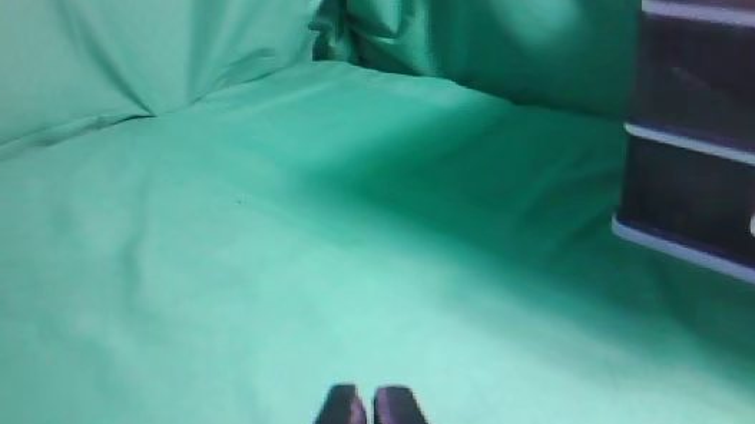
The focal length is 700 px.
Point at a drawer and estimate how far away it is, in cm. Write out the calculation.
Position in the image: (712, 79)
Endpoints: (726, 147), (742, 27)
Span in pixels = √((742 - 726)² + (147 - 27)²) = 121 px
Physical span ≈ 8.0 cm
Depth = focal length × physical span / span in pixels = 700 × 8.0 / 121 = 46.3 cm
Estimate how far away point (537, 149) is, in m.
0.743
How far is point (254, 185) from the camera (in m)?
0.732
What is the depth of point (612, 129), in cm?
76.6
